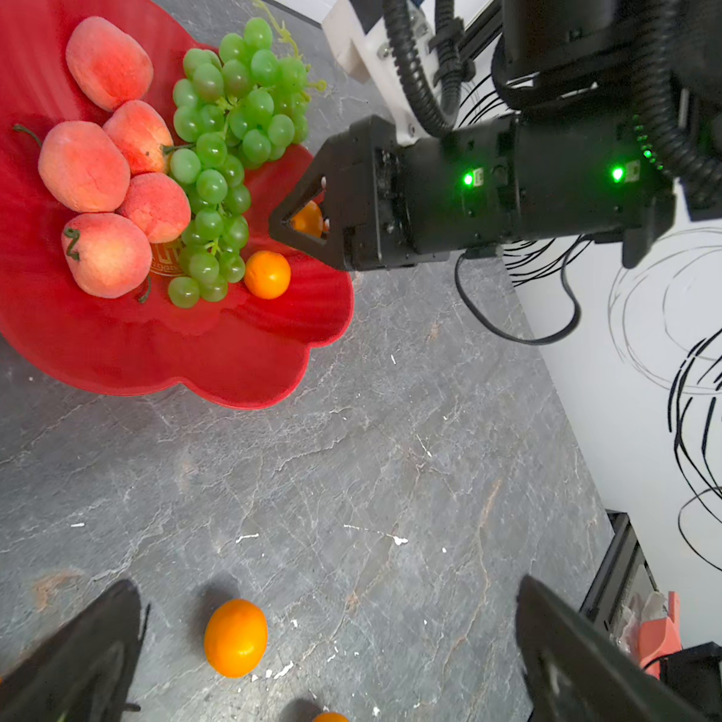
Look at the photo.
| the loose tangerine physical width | 1.3 in. |
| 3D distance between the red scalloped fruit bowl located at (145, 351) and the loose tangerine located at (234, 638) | 5.8 in. |
